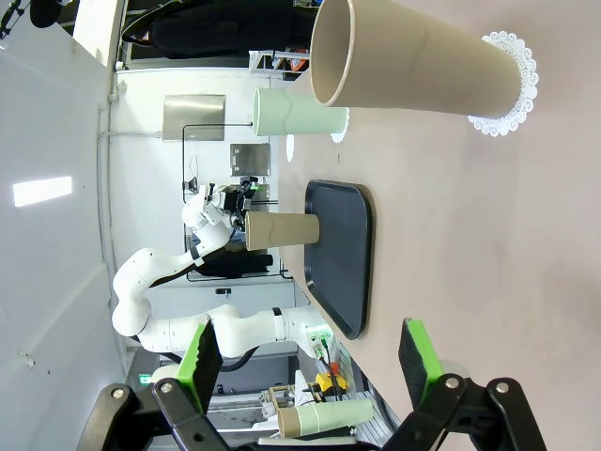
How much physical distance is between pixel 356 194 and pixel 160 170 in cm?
396.3

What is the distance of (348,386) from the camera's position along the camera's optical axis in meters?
0.994

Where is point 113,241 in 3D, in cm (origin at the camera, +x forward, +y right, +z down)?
(390.1, -246.6, 9.4)

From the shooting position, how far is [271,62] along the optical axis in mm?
3193

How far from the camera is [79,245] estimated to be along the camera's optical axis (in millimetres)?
2961

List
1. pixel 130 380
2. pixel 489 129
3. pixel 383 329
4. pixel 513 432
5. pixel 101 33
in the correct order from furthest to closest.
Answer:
pixel 130 380, pixel 101 33, pixel 383 329, pixel 489 129, pixel 513 432

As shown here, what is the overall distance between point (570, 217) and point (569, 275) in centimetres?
4.2

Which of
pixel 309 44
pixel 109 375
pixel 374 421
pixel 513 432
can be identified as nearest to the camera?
pixel 513 432

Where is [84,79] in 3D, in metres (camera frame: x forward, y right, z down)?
(2.705, -2.245, -1.580)

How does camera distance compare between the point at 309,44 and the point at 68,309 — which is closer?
the point at 309,44

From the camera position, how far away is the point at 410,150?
0.393m

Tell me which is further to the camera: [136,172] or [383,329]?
[136,172]

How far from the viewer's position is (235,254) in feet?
14.311

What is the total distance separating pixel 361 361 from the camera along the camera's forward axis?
0.554 meters

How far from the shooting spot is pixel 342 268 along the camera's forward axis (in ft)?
2.043

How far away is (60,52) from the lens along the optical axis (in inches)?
81.85

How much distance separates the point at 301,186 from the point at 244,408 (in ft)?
11.235

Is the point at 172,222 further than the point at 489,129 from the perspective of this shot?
Yes

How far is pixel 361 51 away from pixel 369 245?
1.182 ft

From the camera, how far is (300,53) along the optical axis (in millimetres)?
2822

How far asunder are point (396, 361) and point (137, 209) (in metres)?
4.183

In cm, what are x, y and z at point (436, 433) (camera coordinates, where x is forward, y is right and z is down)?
(7.2, 3.3, 5.1)

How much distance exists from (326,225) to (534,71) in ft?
1.734
